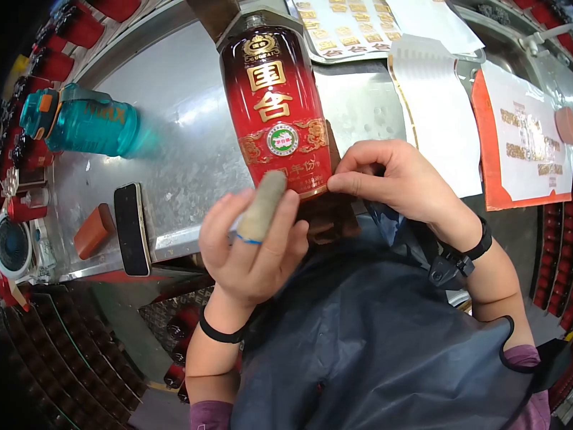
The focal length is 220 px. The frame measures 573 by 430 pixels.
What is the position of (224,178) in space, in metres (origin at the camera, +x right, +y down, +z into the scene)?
(-0.085, -0.049, 0.292)

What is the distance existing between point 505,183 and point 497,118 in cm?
12.2

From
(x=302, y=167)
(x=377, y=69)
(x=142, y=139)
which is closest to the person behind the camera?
(x=302, y=167)

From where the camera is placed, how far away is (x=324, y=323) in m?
0.211

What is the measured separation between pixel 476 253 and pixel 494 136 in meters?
0.245

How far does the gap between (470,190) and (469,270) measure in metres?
0.147

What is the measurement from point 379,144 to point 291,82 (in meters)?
0.095

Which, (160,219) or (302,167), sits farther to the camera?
(160,219)

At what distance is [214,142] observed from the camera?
11.36 inches

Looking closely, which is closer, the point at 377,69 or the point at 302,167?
the point at 302,167

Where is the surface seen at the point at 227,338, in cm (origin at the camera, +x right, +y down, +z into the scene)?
(-8.2, 16.2, 25.4)

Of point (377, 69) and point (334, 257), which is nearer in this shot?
point (377, 69)

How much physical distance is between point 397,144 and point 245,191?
13.8cm

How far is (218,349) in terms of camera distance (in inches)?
10.13

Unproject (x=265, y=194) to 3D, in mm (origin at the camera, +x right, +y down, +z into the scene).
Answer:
(-16, -15, 165)

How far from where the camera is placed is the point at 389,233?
199 millimetres

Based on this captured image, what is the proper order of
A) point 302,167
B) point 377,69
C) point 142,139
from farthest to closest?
point 142,139 > point 377,69 > point 302,167

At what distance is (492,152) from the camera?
23.7 cm

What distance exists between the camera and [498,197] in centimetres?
24.6

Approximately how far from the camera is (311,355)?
18.2 centimetres

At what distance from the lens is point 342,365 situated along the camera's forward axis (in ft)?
0.551

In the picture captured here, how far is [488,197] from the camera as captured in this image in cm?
24.6

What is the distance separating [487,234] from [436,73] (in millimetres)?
263
